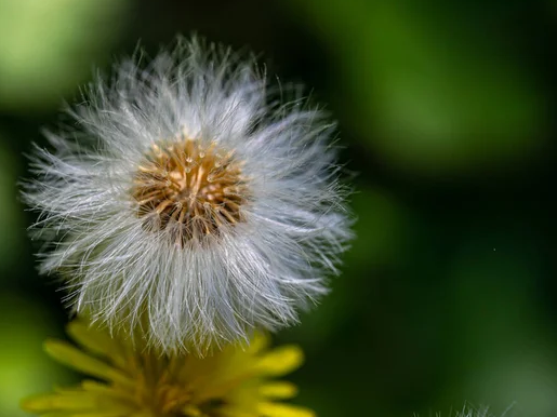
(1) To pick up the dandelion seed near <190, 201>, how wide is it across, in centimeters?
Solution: 2.7 centimeters
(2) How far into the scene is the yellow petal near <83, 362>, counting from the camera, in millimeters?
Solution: 107 millimeters
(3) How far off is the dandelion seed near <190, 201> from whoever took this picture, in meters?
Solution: 0.104 meters
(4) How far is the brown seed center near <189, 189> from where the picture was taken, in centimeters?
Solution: 10.5 centimeters
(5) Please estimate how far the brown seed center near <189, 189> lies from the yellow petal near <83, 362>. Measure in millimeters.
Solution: 18 millimeters
